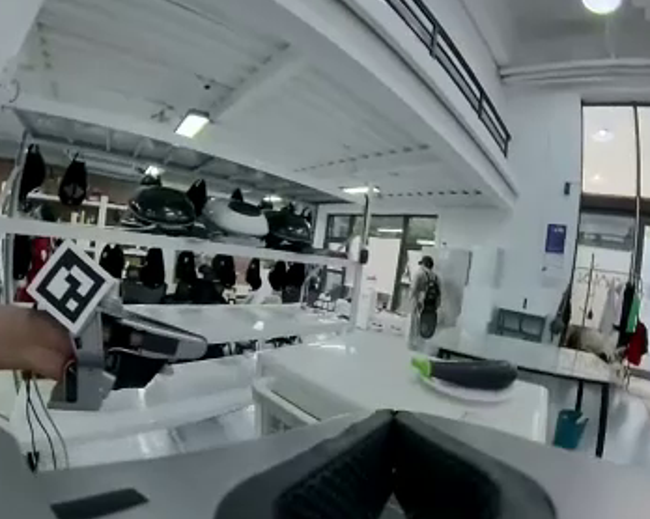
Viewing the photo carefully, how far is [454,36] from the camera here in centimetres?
276.5

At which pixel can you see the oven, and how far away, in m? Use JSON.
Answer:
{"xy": [339, 391], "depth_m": 0.345}

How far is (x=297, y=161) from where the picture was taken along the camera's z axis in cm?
432.4

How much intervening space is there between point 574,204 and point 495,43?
283.6cm

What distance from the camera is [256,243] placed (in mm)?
1469

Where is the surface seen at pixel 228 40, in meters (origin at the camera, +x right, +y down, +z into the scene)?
(-0.777, -1.571, 1.810)

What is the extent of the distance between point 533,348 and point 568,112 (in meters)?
4.229

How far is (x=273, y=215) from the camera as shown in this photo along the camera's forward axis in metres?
1.628

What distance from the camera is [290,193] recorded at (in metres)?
2.001

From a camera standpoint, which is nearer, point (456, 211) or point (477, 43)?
point (477, 43)

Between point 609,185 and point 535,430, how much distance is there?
4.870 metres

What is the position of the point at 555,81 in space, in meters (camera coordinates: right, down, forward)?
(3.462, -2.995, 3.092)

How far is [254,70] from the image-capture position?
85.31 inches

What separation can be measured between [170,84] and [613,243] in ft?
18.789

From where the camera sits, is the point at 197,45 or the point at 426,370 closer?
the point at 426,370

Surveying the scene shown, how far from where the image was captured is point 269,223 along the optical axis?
1.582 m

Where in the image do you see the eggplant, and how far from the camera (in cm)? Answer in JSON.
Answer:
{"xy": [471, 374], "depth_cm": 33.2}

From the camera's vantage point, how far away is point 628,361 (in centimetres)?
217.5

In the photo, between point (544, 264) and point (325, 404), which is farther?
point (544, 264)
